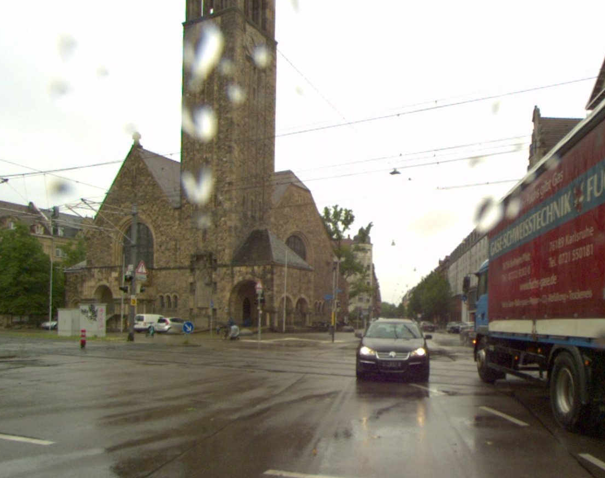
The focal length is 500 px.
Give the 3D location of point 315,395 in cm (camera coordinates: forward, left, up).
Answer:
(980, -27, -317)

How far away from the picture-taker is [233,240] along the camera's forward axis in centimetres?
5230

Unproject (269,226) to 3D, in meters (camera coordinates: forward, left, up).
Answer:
(57.33, 3.31, 1.07)

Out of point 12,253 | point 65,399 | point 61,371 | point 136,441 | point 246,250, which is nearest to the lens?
point 136,441

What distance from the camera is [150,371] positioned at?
14.4 m

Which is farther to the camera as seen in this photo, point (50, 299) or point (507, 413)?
point (50, 299)

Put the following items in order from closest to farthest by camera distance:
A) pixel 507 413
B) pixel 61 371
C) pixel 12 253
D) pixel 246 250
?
pixel 507 413 < pixel 61 371 < pixel 246 250 < pixel 12 253

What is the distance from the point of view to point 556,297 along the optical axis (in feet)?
20.4

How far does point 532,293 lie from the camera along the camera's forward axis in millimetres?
7163

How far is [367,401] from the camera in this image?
9001mm

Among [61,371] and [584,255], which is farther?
[61,371]

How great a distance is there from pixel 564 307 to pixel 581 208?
1.23 meters

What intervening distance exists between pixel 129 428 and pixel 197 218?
160 ft

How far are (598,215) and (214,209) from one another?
1990 inches

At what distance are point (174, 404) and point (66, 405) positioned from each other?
6.21ft

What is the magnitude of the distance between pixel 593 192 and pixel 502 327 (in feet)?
13.4

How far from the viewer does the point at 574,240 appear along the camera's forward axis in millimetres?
5708

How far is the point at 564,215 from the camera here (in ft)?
20.1

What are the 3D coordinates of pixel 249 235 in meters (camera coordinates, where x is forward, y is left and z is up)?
(54.34, 5.23, 0.09)

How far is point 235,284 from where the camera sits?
51.3m

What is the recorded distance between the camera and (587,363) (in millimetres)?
5406

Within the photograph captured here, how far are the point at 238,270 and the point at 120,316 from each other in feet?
42.3

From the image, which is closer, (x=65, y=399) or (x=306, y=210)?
(x=65, y=399)
